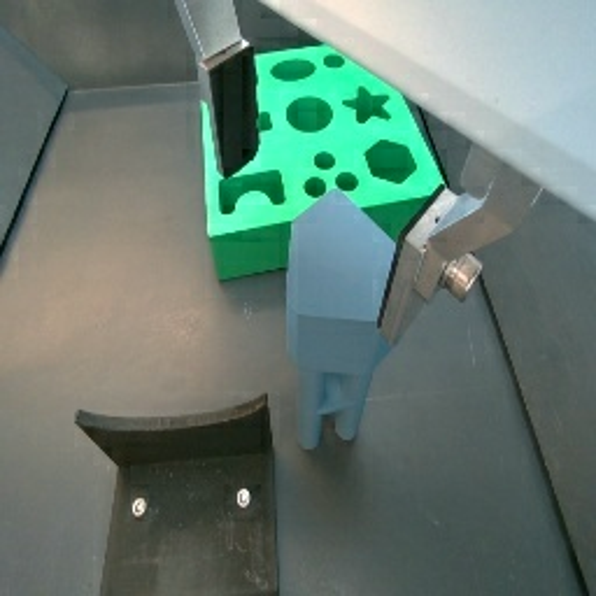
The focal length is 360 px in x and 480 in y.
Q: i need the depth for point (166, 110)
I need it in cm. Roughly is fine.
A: 50
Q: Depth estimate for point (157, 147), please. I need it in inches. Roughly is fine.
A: 18
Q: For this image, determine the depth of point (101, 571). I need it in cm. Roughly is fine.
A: 25
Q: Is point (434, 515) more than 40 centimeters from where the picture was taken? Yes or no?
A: No
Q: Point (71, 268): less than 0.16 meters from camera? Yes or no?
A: No
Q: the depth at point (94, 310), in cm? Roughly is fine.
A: 35
